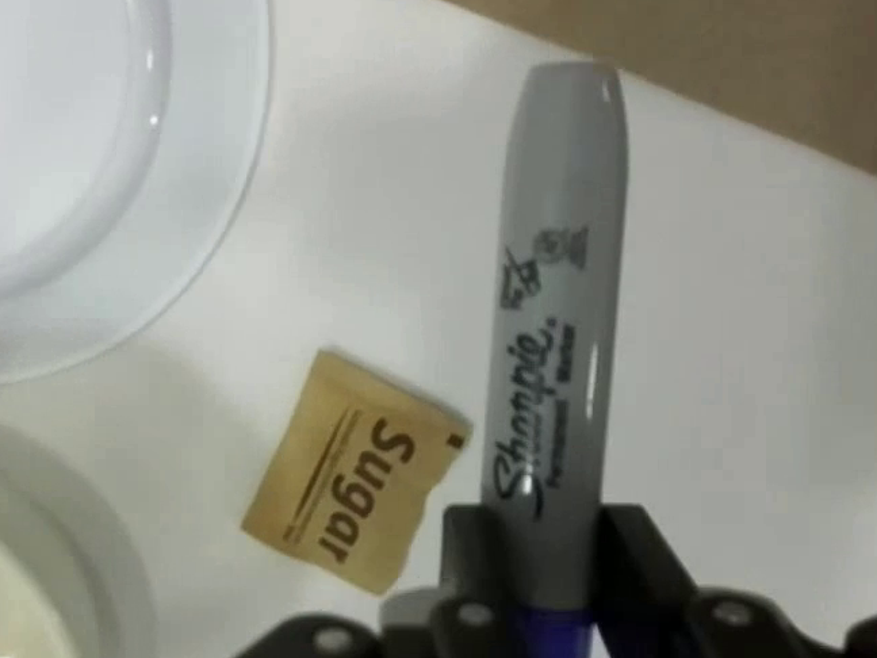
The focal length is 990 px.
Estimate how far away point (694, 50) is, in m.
0.237
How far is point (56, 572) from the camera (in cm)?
25.9
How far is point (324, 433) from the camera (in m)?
0.280
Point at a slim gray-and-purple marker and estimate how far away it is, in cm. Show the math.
Pixel: (554, 282)
Edge pixels: (490, 374), (609, 384)
Size in pixels = √((609 - 490)² + (384 - 374)²) = 119 px
Actual size ≈ 1.9 cm
Distance = focal length × actual size / size in pixels = 990 × 1.9 / 119 = 15.8 cm
